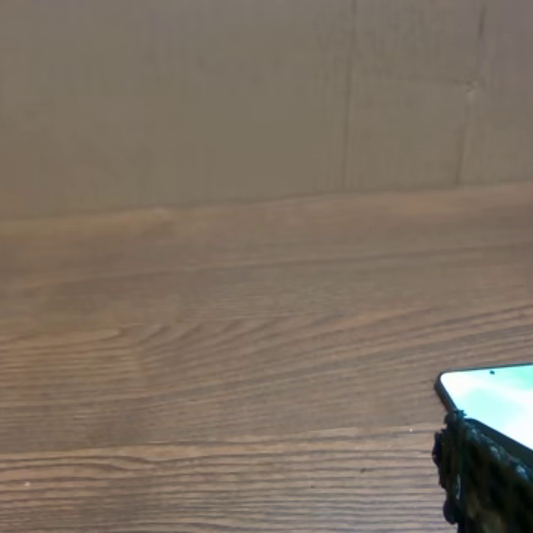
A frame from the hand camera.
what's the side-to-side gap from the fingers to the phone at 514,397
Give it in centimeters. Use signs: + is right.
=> 18.6
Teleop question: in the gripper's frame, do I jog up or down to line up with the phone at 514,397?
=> down
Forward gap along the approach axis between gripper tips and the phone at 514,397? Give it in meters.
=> 0.161
